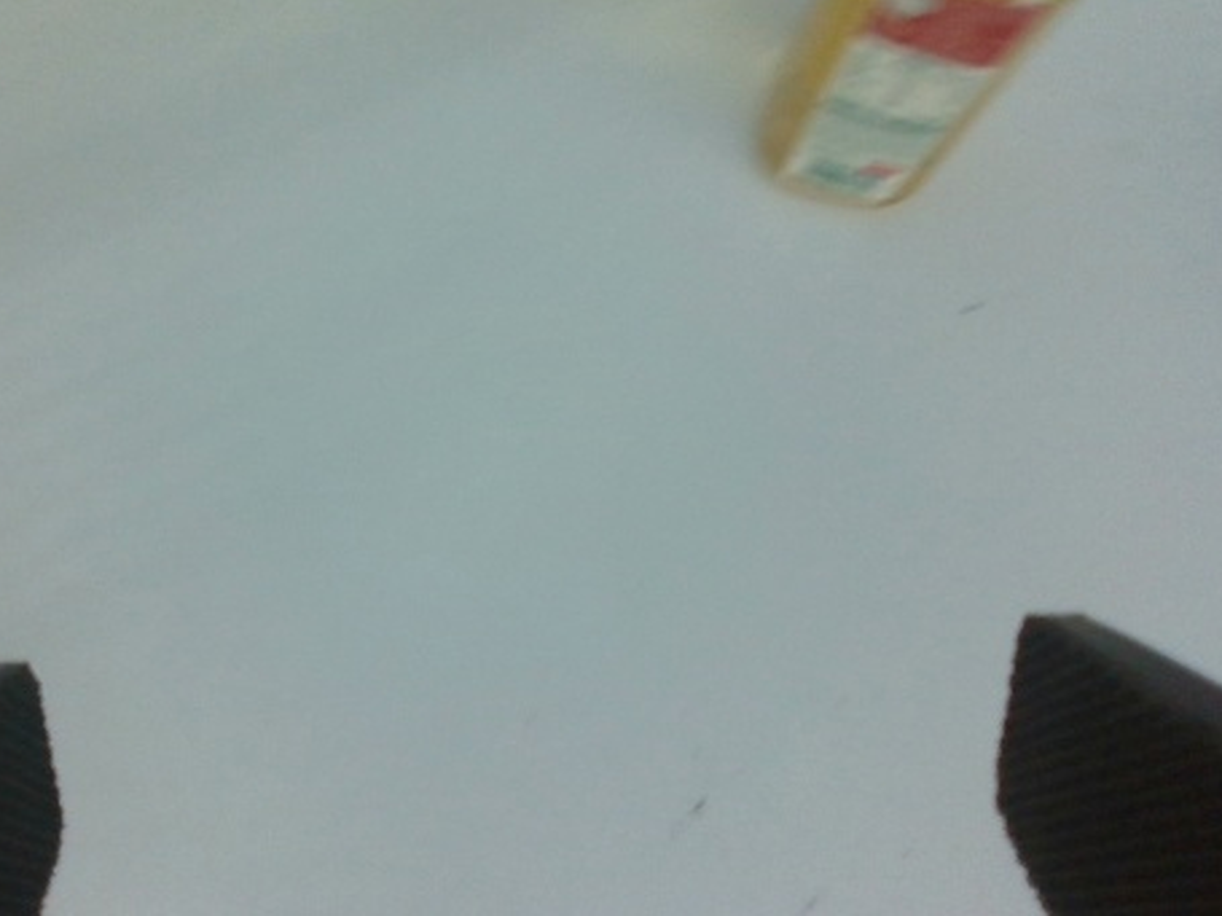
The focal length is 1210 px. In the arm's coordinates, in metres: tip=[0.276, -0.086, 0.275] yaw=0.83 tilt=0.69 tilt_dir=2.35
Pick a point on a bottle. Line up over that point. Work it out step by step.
Bottle: pixel (930, 17)
Where the gripper would land: (471, 794)
Gap right in the image ≈ 0.132 m
Gap up in the image ≈ 0.198 m
Image right, in the arm's axes = (cos(yaw), sin(yaw)) = (cos(0.83), sin(0.83)) = (0.675, 0.738)
Image up, in the arm's axes = (-sin(yaw), cos(yaw)) = (-0.738, 0.675)
Move = gap right × image right + gap up × image up = 0.132 × (0.675, 0.738) + 0.198 × (-0.738, 0.675) = (-0.057, 0.231) m
Goal = tip + move = (0.276, -0.086) + (-0.057, 0.231) = (0.219, 0.145) m
Distance to move = √((-0.057)² + 0.231²) = 0.238 m
Lined up before moving (within 0.02 m)? 0.238 ≥ 0.02, so no
